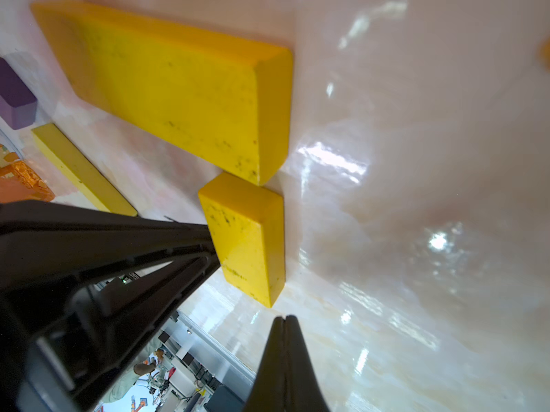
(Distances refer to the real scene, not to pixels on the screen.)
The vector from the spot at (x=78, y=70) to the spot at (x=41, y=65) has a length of 3.6 inches.
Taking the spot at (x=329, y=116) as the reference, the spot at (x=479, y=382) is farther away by 1.1 inches.
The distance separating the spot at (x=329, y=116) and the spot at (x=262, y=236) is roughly 1.6 inches.
